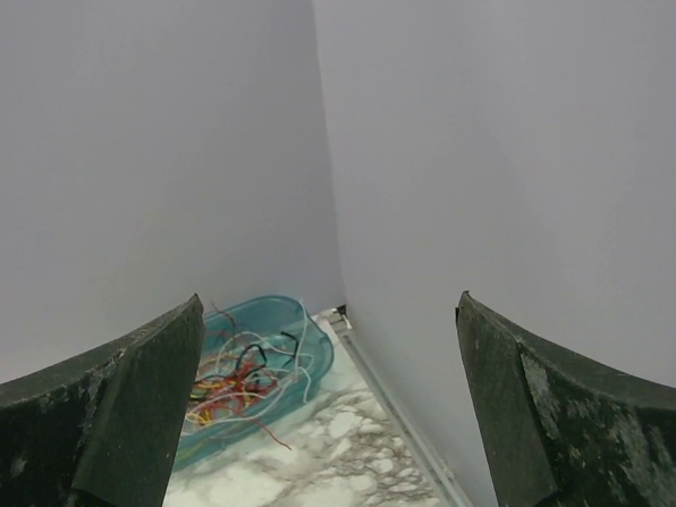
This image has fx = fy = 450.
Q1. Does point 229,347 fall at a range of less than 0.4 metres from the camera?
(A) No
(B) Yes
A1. (A)

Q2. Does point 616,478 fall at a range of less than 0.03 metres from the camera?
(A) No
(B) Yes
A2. (A)

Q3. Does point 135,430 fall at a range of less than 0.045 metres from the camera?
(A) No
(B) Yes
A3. (A)

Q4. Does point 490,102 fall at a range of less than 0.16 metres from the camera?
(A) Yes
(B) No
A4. (B)

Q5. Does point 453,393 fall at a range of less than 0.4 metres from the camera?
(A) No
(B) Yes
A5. (A)

